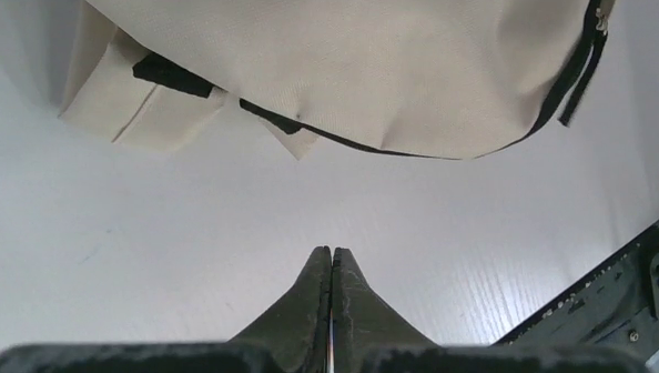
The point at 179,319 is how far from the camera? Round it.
0.25 m
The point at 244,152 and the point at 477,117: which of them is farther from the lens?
the point at 244,152
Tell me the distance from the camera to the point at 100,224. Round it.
0.23 m
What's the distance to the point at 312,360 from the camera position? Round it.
0.06 m
